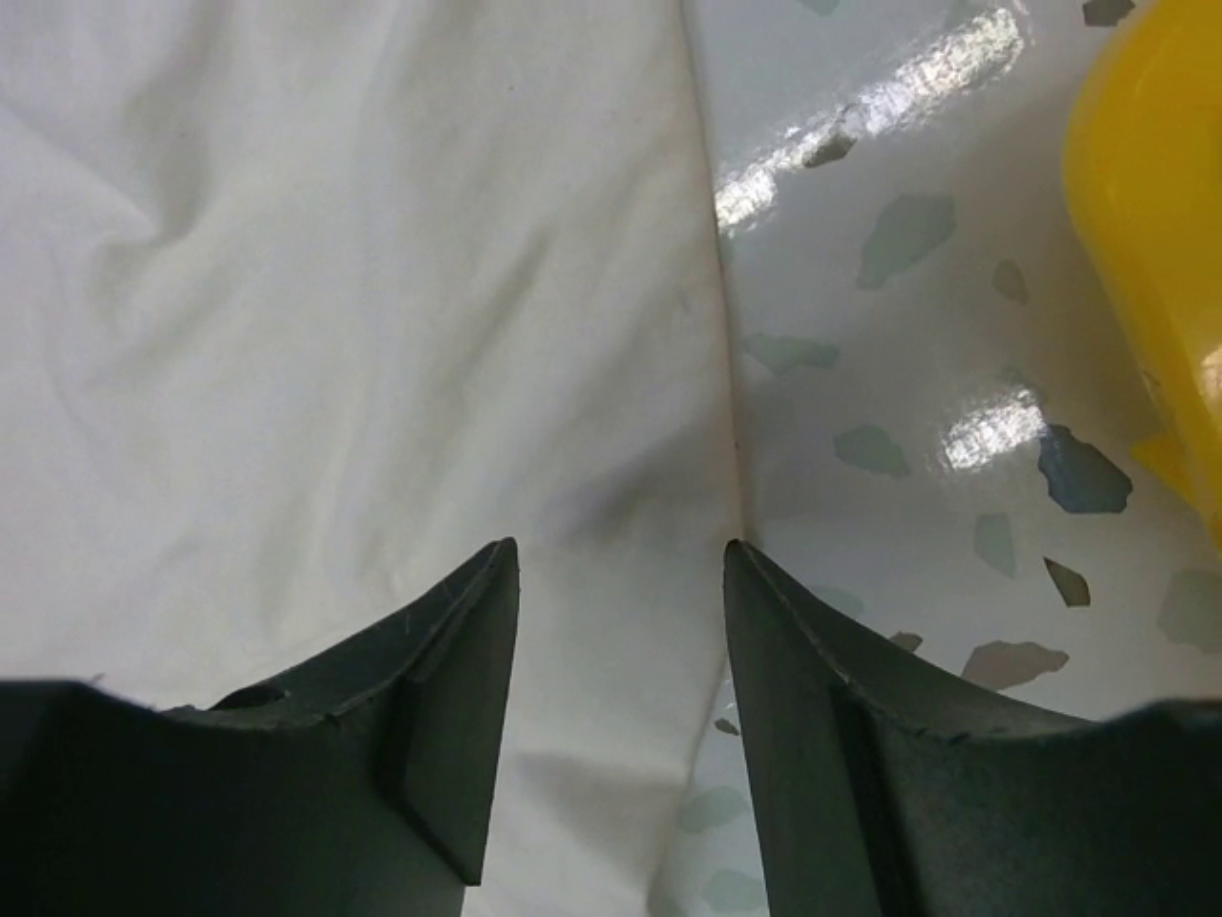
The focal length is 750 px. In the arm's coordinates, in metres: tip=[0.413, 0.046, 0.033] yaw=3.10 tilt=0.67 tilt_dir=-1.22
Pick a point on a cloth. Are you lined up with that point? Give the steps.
Cloth: at (363, 291)
Where the gripper would land if lowered straight down: (647, 525)
Error right in the picture ≈ -0.065 m
Error up in the picture ≈ 0.050 m
Picture right, in the arm's axes = (cos(yaw), sin(yaw)) = (cos(3.10), sin(3.10)) = (-0.999, 0.042)
Picture up, in the arm's axes = (-sin(yaw), cos(yaw)) = (-0.042, -0.999)
Move = error right * picture right + error up * picture up = -0.065 * (-0.999, 0.042) + 0.050 * (-0.042, -0.999) = (0.063, -0.053) m
Goal = tip + move = (0.413, 0.046) + (0.063, -0.053) = (0.476, -0.007) m
Length of the move = sqrt(0.063^2 + (-0.053)^2) = 0.082 m
Lined up (within 0.02 m)? 0.082 >= 0.02, so no
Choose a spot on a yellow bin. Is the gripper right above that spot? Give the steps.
Yellow bin: at (1142, 148)
Where the gripper would land if lowered straight down: (647, 525)
Error right in the picture ≈ 0.068 m
Error up in the picture ≈ 0.068 m
Picture right, in the arm's axes = (cos(yaw), sin(yaw)) = (cos(3.10), sin(3.10)) = (-0.999, 0.042)
Picture up, in the arm's axes = (-sin(yaw), cos(yaw)) = (-0.042, -0.999)
Move = error right * picture right + error up * picture up = 0.068 * (-0.999, 0.042) + 0.068 * (-0.042, -0.999) = (-0.071, -0.065) m
Goal = tip + move = (0.413, 0.046) + (-0.071, -0.065) = (0.342, -0.019) m
Length of the move = sqrt((-0.071)^2 + (-0.065)^2) = 0.096 m
Lined up (within 0.02 m)? 0.096 >= 0.02, so no
